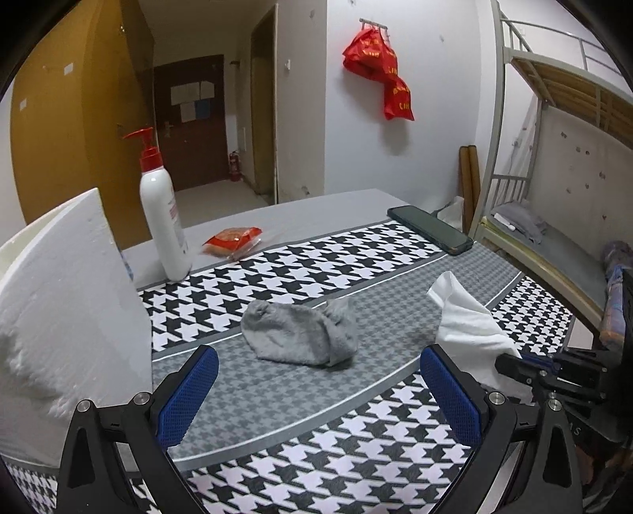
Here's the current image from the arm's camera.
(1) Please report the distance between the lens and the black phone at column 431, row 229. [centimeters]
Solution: 38.3 cm
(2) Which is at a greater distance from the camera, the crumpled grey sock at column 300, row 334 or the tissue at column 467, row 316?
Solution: the crumpled grey sock
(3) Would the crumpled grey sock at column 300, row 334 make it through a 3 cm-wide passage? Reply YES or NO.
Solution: NO
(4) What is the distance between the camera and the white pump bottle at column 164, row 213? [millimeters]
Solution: 235 mm
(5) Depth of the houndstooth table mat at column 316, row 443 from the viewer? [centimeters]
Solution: 14.5 cm
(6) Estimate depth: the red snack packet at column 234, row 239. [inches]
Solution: 12.8 in
